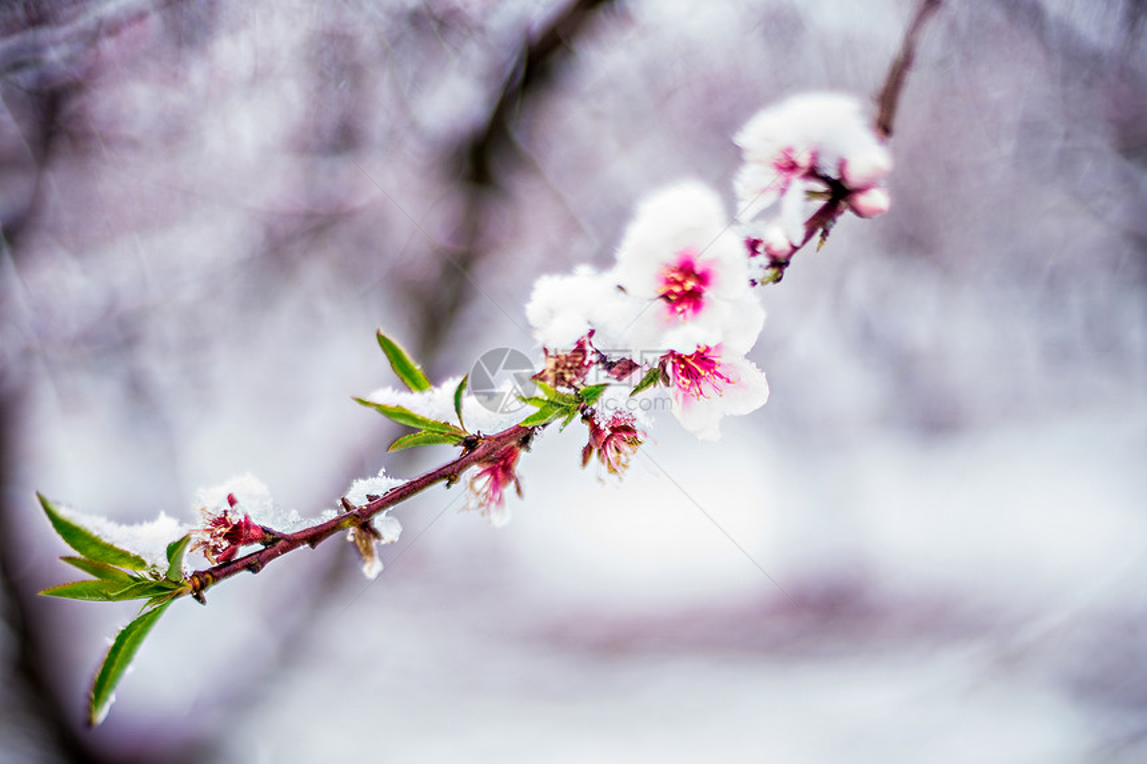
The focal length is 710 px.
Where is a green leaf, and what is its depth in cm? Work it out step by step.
Position in the image: (119, 663)
Endpoints: (88, 723), (163, 604)
Size in the image = sqrt((163 - 88)^2 + (723 - 604)^2) = 141 px
True size ≈ 2.7 cm
Distance from the camera = focal length * true size / size in the image = 710 * 2.7 / 141 = 13.6 cm
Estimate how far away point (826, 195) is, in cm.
13.6
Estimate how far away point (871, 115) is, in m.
0.135
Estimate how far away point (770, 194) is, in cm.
13.8
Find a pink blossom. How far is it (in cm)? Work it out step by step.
Position in the image: (683, 276)
Endpoints: (675, 184), (690, 351)
Size in the image = sqrt((690 - 675)^2 + (351 - 184)^2) = 168 px
True size ≈ 3.2 cm
Distance from the camera = focal length * true size / size in the image = 710 * 3.2 / 168 = 13.5 cm
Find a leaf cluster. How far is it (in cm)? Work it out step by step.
Position in the image: (114, 590)
Endpoints: (103, 718), (108, 542)
Size in the image = sqrt((108 - 103)^2 + (718 - 542)^2) = 176 px
True size ≈ 3.4 cm
Distance from the camera = focal length * true size / size in the image = 710 * 3.4 / 176 = 13.7 cm
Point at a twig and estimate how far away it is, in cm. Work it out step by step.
Position in the image: (364, 511)
Endpoints: (191, 591), (535, 428)
Size in the image = sqrt((535 - 191)^2 + (591 - 428)^2) = 381 px
True size ≈ 7.8 cm
Distance from the camera = focal length * true size / size in the image = 710 * 7.8 / 381 = 14.5 cm
